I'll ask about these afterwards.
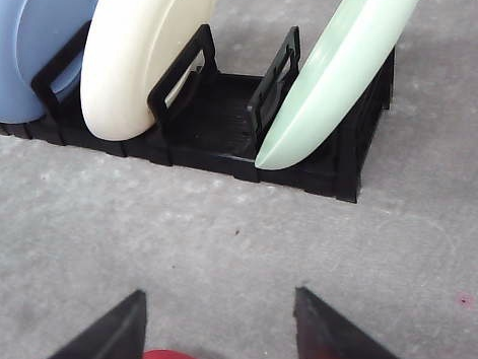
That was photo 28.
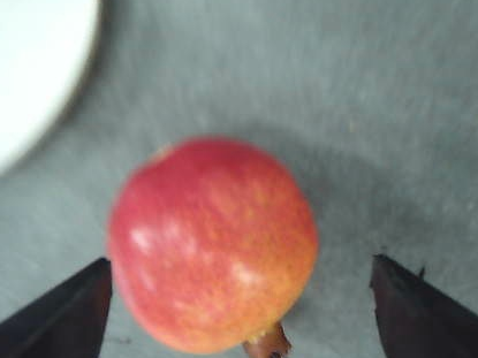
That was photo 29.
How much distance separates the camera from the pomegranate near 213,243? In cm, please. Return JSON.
{"result_cm": 16.4}
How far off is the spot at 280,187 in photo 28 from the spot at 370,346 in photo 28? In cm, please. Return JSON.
{"result_cm": 28.5}
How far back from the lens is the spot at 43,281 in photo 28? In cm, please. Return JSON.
{"result_cm": 35.9}
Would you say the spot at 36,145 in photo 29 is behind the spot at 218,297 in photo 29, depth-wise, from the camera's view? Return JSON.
{"result": true}
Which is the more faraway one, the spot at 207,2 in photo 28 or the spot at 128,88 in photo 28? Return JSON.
{"result": "spot at 207,2 in photo 28"}
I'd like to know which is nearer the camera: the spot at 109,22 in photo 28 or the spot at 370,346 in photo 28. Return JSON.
{"result": "spot at 370,346 in photo 28"}
